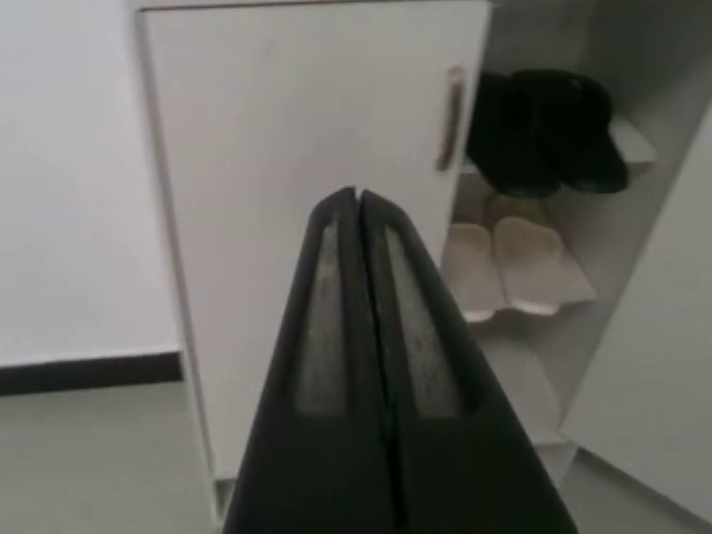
1. How far from the camera would you say the black slippers is? I need it in cm. Leave out the unit.
69.6
2. nearer the camera? the point at (317, 64) or the point at (52, 176)
point at (317, 64)
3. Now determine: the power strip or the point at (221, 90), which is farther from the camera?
Not visible.
4. From the camera, how far is the point at (527, 243)? I need it in cm. Leave out the unit.
86.8
